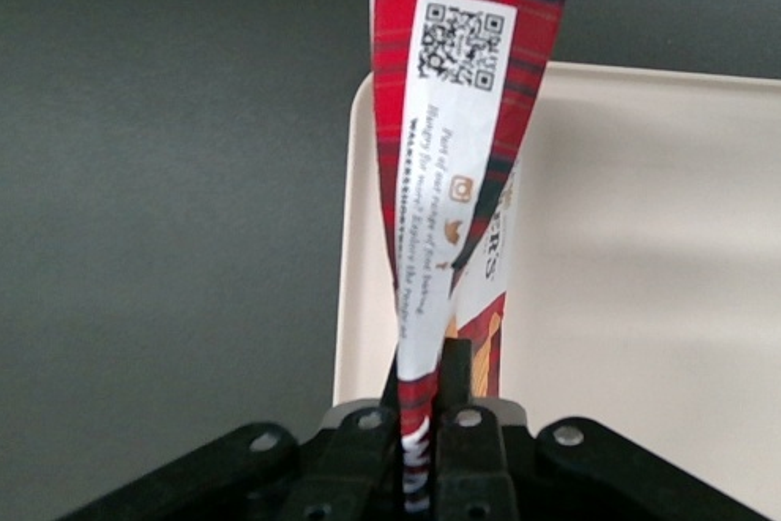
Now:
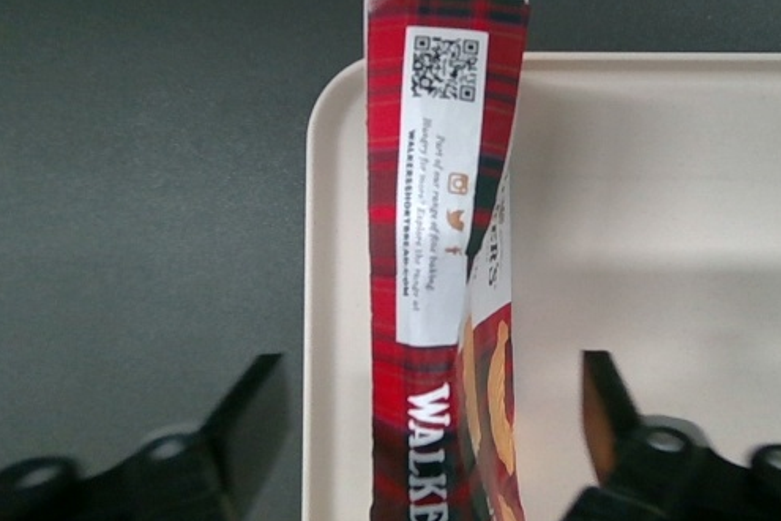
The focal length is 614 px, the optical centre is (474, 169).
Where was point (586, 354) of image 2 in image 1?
on the gripper
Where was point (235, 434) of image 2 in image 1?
on the gripper
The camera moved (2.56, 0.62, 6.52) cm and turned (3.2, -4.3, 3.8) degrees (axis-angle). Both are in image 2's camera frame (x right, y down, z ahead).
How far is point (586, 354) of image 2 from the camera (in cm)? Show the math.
Same point in image 1: it moves with the camera, so can't triangulate
Estimated depth ≈ 14.6 cm
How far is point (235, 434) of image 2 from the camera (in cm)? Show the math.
Same point in image 1: it moves with the camera, so can't triangulate
Estimated depth ≈ 11.9 cm
